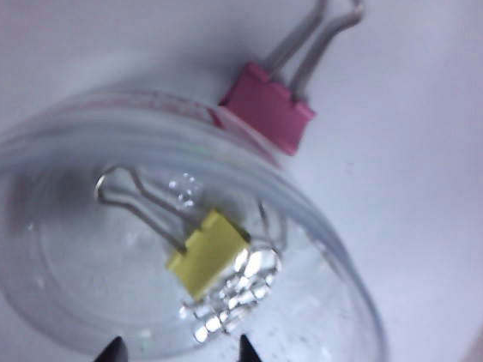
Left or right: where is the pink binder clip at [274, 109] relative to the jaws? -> The pink binder clip at [274, 109]? right.
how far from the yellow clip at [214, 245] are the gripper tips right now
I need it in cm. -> Close to 3.7 centimetres.
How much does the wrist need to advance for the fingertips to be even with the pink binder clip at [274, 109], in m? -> About 0.049 metres along the axis.
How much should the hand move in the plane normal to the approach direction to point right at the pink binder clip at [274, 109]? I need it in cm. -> Move 2.4 centimetres right and 4.2 centimetres up.
